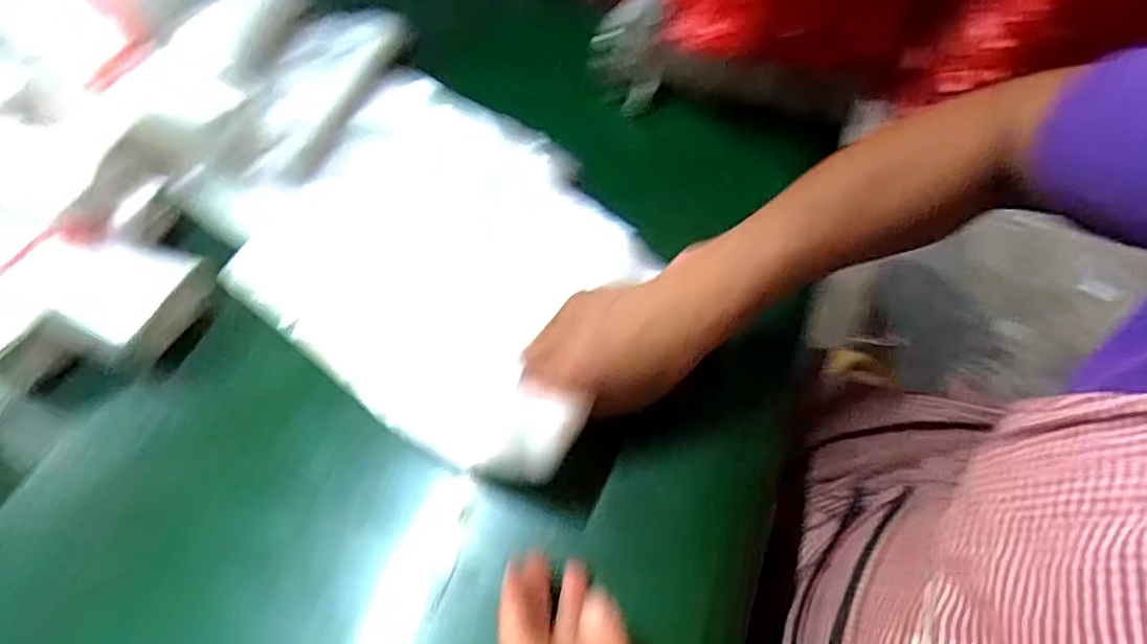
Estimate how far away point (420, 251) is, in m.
0.472
